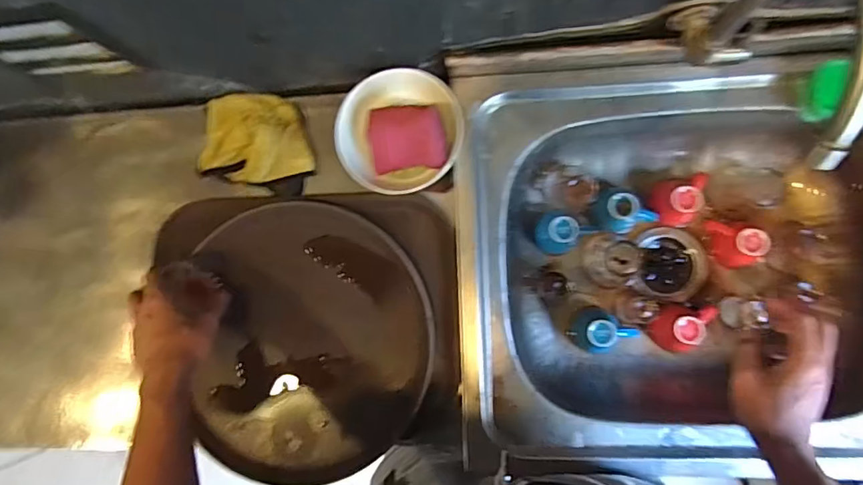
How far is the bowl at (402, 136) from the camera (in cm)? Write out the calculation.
Edges: (334, 131), (463, 131)
Real span ≈ 15.7 cm
Apparent span = 463 - 334 = 129 px
Focal length ≈ 520 px
Distance from the camera = focal length * real span / apparent span = 520 * 15.7 / 129 = 63.3 cm
